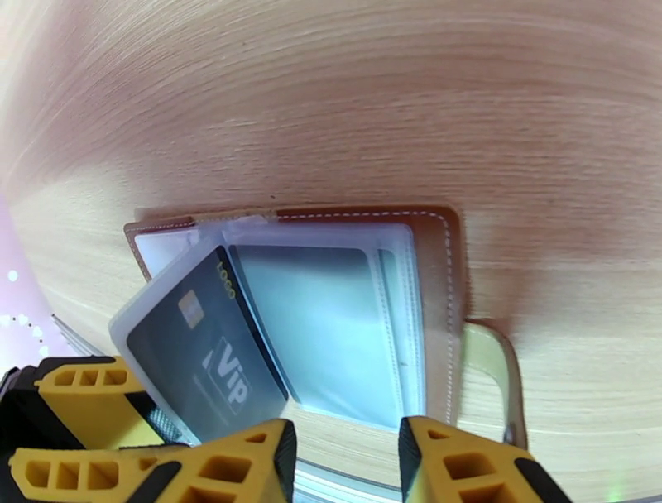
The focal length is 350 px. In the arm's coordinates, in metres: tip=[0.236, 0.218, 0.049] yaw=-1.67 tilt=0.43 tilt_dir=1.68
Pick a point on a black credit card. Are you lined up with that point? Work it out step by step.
Black credit card: pixel (207, 365)
Where the gripper would land: (390, 350)
Gap right in the image ≈ -0.057 m
Gap up in the image ≈ -0.005 m
Image right, in the arm's axes = (cos(yaw), sin(yaw)) = (cos(-1.67), sin(-1.67)) = (-0.099, -0.995)
Image up, in the arm's axes = (-sin(yaw), cos(yaw)) = (0.995, -0.099)
Move = gap right × image right + gap up × image up = -0.057 × (-0.099, -0.995) + (-0.005) × (0.995, -0.099) = (0.001, 0.057) m
Target = tip + move = (0.236, 0.218) + (0.001, 0.057) = (0.237, 0.275) m
Distance to move = √(0.001² + 0.057²) = 0.057 m
Lined up (within 0.02 m)? 0.057 ≥ 0.02, so no
